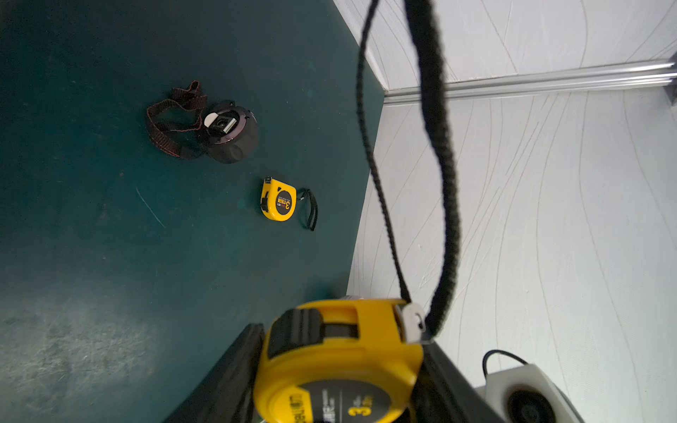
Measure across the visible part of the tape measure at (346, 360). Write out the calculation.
Physical size ~ 5.0 cm
Edge pixels: (259, 360), (422, 360)
Size in pixels = 422 - 259 = 163 px
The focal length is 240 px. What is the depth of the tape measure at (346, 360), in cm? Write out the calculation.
Depth = focal length * physical size / size in pixels = 240 * 5.0 / 163 = 7.4 cm
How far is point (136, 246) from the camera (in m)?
0.23
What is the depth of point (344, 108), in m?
0.49
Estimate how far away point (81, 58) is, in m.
0.18
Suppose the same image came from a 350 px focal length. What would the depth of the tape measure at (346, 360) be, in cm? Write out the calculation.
Depth = focal length * physical size / size in pixels = 350 * 5.0 / 163 = 10.7 cm
